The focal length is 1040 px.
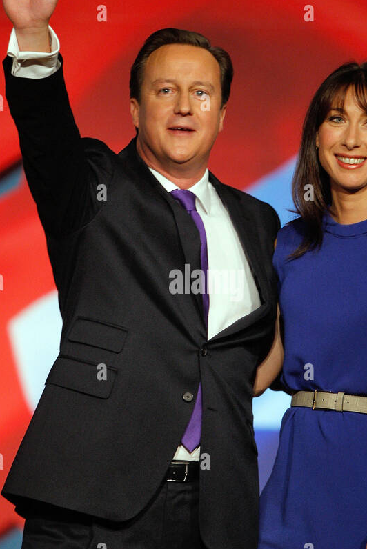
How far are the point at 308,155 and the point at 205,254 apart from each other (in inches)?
13.6

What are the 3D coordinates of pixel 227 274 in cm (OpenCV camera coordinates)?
(10, 0, 228)

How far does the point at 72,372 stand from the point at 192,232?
40 cm

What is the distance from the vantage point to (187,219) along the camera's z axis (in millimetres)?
2259

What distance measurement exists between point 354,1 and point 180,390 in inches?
76.0

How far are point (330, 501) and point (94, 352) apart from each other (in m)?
0.58

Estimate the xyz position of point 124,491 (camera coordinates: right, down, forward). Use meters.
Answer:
(-0.12, 0.43, 2.08)

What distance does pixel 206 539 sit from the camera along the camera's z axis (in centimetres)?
210

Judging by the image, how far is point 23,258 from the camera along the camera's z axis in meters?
3.50

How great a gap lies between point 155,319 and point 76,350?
0.17 m

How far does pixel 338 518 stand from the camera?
7.01ft

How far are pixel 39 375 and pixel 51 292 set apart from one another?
0.93 feet

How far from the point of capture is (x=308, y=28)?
11.7 ft

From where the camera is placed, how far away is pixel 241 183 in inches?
140

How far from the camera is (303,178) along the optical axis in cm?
239

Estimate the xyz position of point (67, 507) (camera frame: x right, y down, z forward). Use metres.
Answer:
(-0.23, 0.46, 2.05)

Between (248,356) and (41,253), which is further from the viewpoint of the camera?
(41,253)

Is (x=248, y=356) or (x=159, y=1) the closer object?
(x=248, y=356)

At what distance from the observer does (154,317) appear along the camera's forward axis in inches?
84.5

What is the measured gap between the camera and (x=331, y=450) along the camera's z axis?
215cm

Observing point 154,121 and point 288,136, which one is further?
point 288,136
